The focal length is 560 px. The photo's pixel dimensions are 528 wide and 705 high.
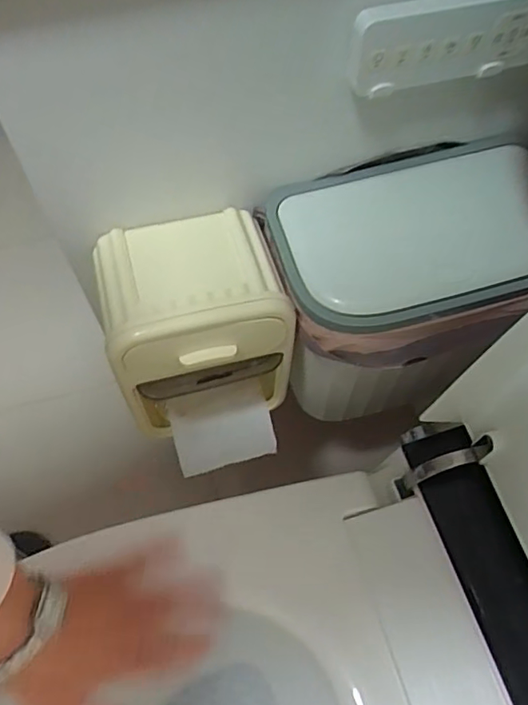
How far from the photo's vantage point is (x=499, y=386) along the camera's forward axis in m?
0.442

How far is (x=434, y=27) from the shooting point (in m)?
0.417

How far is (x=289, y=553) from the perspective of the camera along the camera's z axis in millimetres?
466

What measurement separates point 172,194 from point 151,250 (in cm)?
5.1

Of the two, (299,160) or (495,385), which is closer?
(495,385)

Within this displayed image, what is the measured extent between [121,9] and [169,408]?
0.381 metres

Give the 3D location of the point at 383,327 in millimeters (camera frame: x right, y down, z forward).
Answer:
(99, -20, 462)

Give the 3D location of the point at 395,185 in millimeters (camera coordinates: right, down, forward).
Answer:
(120, -151, 517)

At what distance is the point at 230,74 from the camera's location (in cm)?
40.9

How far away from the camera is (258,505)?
0.474m

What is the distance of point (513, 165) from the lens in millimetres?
499

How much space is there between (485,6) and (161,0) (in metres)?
0.236

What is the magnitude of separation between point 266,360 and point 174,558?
0.638 ft

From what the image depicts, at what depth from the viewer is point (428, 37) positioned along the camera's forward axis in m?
0.422

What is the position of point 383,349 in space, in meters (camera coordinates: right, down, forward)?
(0.105, -0.002, 0.487)

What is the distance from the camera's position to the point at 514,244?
1.533 ft

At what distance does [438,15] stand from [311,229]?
0.184 m

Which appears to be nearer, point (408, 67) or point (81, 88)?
point (81, 88)

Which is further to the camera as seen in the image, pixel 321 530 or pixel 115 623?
pixel 321 530

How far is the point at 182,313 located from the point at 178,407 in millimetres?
197

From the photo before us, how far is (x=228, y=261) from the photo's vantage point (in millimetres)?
478

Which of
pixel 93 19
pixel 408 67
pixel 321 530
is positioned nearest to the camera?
pixel 93 19

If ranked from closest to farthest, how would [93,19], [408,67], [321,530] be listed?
[93,19]
[408,67]
[321,530]
